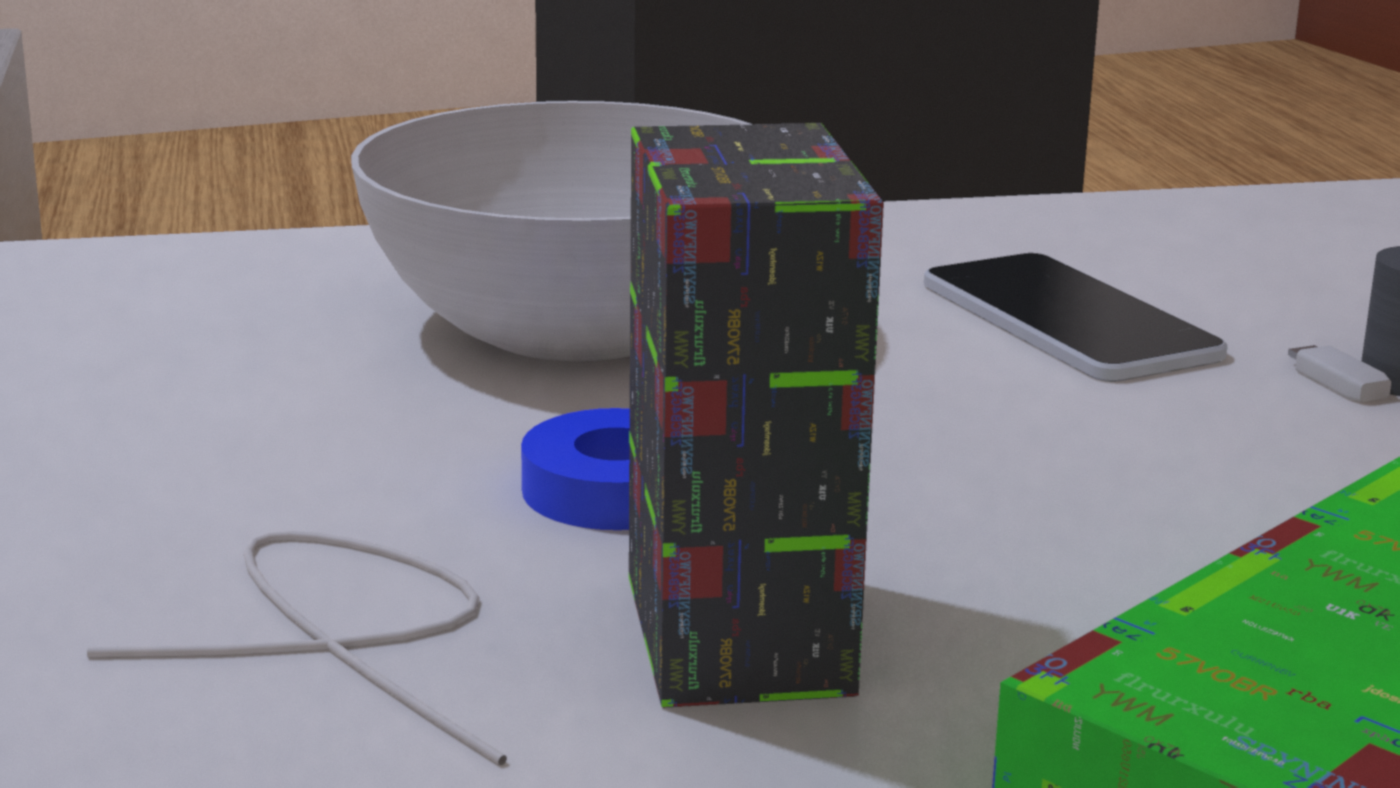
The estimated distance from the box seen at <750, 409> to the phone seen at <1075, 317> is 38.7 cm.
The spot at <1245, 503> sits 80.4 cm from the camera.
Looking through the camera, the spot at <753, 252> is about 60.3 cm away.
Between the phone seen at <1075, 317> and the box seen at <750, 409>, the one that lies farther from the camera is the phone.
